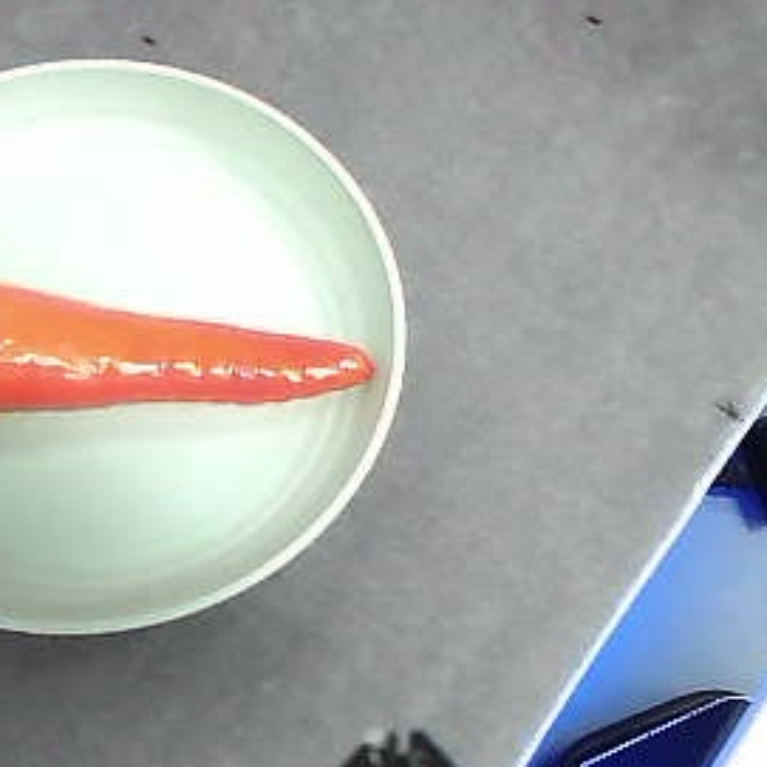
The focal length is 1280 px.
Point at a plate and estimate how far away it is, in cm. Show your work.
Pixel: (137, 519)
Edges: (82, 63), (82, 632)
Span in the image = 632 - 63 = 569 px
True span ≈ 19.5 cm
Depth = focal length × true span / span in the image = 1280 × 19.5 / 569 = 43.9 cm
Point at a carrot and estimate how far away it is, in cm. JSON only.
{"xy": [137, 352], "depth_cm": 41.0}
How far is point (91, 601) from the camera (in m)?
0.405
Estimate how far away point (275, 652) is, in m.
0.406
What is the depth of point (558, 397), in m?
0.440
